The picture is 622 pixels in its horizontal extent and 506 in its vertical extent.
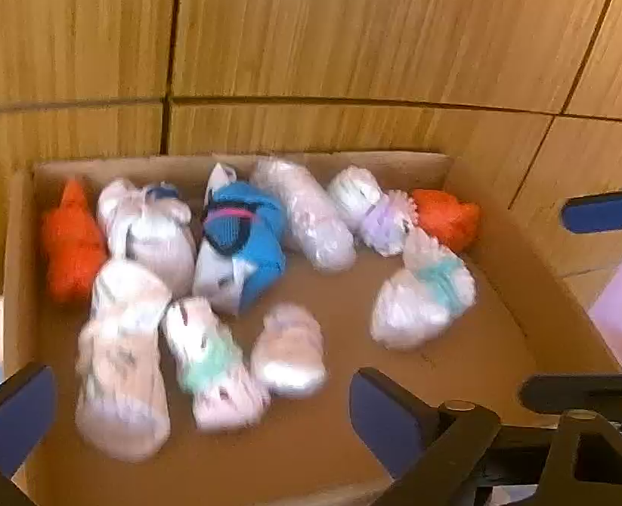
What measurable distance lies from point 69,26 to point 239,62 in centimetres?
10.4

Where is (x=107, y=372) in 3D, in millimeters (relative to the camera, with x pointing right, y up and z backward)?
(-89, -54, -234)

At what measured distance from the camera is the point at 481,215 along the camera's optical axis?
403mm

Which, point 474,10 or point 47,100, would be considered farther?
point 474,10

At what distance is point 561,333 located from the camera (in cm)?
33.6

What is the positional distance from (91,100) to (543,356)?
0.328 metres

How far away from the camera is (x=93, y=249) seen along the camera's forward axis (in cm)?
29.2

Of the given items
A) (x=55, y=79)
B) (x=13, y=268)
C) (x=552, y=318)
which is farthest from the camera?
(x=552, y=318)

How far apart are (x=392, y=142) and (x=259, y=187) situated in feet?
0.378

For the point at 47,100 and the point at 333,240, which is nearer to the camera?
the point at 47,100

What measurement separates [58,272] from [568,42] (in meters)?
0.412

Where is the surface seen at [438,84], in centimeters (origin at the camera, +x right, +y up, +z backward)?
(9.5, 12.0, -38.8)

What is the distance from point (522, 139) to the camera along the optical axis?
470 millimetres

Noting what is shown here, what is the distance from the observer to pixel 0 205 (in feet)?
1.073

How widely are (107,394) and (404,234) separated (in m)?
0.220

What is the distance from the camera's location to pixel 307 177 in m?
0.365

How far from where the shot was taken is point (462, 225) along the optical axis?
389 millimetres

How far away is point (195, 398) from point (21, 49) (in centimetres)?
20.7

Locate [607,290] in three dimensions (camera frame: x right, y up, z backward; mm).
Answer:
(465, -59, -789)

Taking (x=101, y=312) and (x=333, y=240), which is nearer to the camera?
(x=101, y=312)

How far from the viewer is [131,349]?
248 mm

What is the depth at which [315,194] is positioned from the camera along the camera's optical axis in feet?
1.169

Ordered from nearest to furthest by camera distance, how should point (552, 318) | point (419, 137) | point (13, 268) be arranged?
point (13, 268) < point (552, 318) < point (419, 137)
